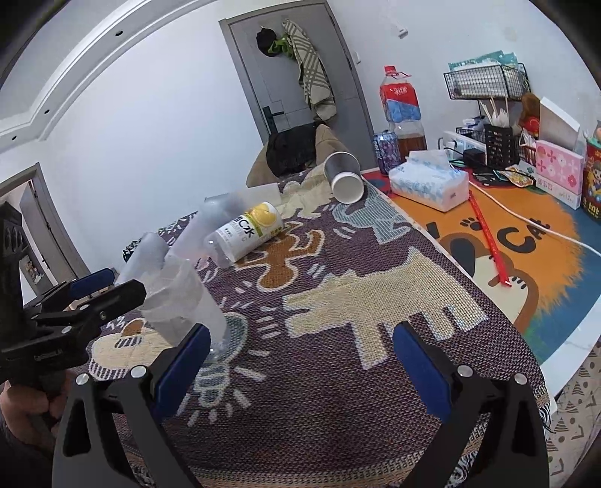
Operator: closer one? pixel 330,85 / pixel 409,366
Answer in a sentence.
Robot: It's pixel 409,366.
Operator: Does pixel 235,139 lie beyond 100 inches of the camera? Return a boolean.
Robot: false
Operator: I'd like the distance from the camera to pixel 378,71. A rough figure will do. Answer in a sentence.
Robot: I'd estimate 43 inches.
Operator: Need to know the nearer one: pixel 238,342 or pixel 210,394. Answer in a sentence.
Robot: It looks like pixel 210,394 is nearer.
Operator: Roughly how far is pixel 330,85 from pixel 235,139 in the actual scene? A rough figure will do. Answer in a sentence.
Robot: It comes to 34 inches.
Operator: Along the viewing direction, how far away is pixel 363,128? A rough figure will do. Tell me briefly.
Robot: Around 64 inches.
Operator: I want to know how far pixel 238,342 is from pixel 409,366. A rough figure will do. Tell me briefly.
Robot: About 8 inches, straight-line.
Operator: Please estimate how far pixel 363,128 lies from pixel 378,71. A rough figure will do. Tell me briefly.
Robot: Straight line: 23 inches.
